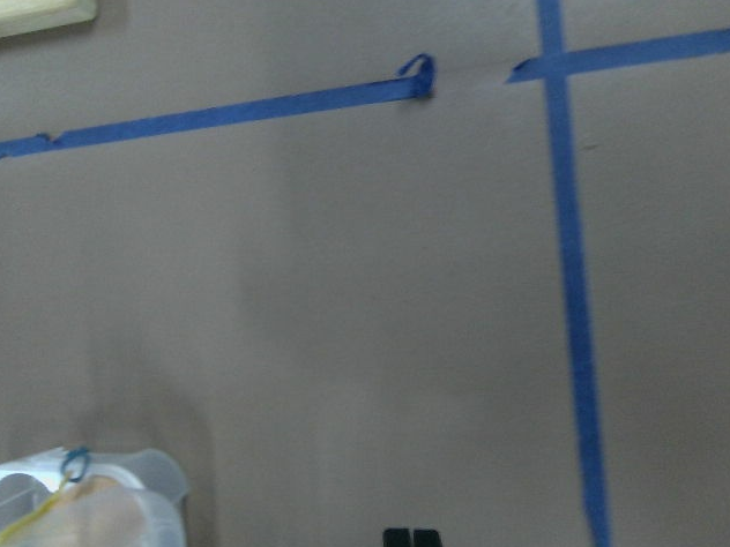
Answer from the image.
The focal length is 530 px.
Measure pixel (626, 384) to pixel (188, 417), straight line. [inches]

8.3 inches

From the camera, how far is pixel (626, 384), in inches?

9.0 inches

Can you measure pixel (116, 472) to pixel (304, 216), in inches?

5.9 inches

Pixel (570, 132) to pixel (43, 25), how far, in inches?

11.2 inches

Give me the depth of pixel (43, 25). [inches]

11.6 inches

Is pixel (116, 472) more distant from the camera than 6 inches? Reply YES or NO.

YES

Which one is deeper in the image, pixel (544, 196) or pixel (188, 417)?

pixel (188, 417)

